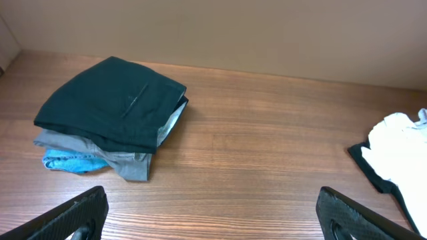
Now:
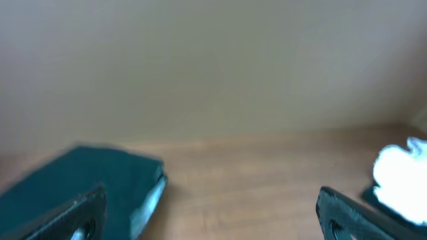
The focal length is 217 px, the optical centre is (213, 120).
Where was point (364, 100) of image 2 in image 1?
[396, 62]
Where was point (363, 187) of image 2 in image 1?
[353, 143]
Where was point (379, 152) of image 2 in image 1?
[385, 117]
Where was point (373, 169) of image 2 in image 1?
[370, 131]
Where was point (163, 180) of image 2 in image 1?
[183, 102]
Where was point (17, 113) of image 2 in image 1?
[57, 13]
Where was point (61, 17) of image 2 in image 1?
out of view
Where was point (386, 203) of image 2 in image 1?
[366, 159]
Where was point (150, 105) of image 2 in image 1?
[180, 28]
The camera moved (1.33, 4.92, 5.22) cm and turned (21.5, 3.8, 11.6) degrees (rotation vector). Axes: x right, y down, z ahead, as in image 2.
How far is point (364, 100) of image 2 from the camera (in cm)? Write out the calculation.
Match in image 1: (396, 62)
Lens distortion: small
Without the rotation = (396, 62) rotated by (-21.5, -3.8, -11.6) degrees = (358, 114)
Disparity in y = 114 - 100 = 14 px
Pixels from centre = 114 - 120 = -6 px
Depth = (focal length * move down - pixels from centre * move ahead) / disparity = (217 * 4.92 - (-6) * 5.22) / 14 = (1067.64 - (-31.32)) / 14 = 1098.96 / 14 = 78.5 cm
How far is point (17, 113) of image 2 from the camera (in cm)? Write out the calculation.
Match in image 1: (57, 13)
Lens distortion: small
Without the rotation = (57, 13) rotated by (-21.5, -3.8, -11.6) degrees = (38, 131)
Disparity in x = 38 - 17 = 21 px
Pixels from centre = 38 - 213 = -175 px
Depth = (focal length * move right - pixels from centre * move ahead) / disparity = (217 * 1.33 - (-175) * 5.22) / 21 = (288.61 - (-913.5)) / 21 = 1202.11 / 21 = 57.2 cm
